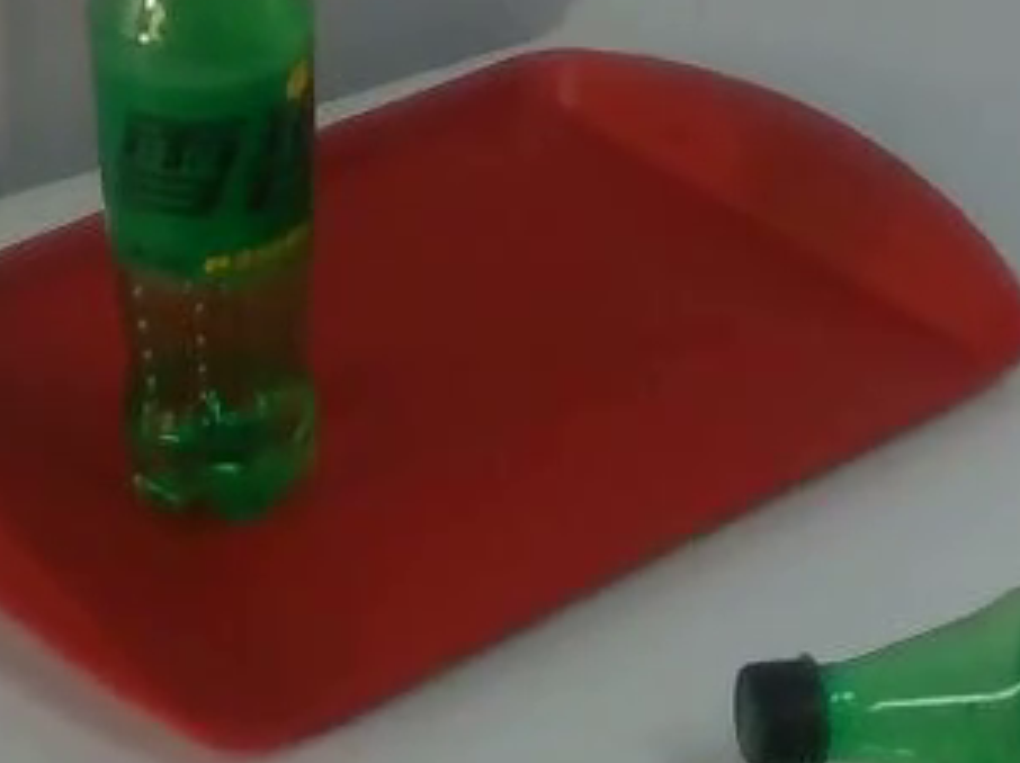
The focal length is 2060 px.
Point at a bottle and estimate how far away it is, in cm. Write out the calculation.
Location: (200, 25)
Opposite edges: (100, 122), (313, 120)
Size in pixels = sqrt((313 - 100)**2 + (122 - 120)**2) = 213 px
Actual size ~ 5.8 cm
Distance = focal length * actual size / size in pixels = 2060 * 5.8 / 213 = 56.1 cm
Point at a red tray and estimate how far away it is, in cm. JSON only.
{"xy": [629, 295], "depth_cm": 73.9}
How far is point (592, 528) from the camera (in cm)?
64.2
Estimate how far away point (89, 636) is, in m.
0.58
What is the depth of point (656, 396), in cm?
69.3
